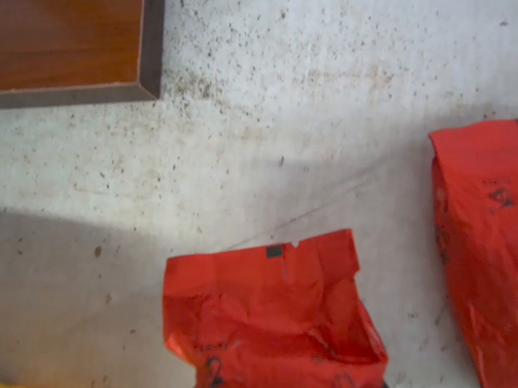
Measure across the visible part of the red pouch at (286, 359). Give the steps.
Actual size ≈ 4.3 cm
Opposite edges: (196, 374), (382, 344)
Size in pixels = sqrt((382 - 196)^2 + (374 - 344)^2) = 188 px
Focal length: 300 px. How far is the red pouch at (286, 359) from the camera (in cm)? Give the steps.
Distance from the camera = focal length * actual size / size in pixels = 300 * 4.3 / 188 = 6.9 cm
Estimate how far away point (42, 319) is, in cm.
13.4
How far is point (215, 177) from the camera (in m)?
0.13
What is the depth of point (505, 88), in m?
0.12
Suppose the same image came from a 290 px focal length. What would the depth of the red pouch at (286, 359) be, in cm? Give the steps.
Distance from the camera = focal length * actual size / size in pixels = 290 * 4.3 / 188 = 6.6 cm
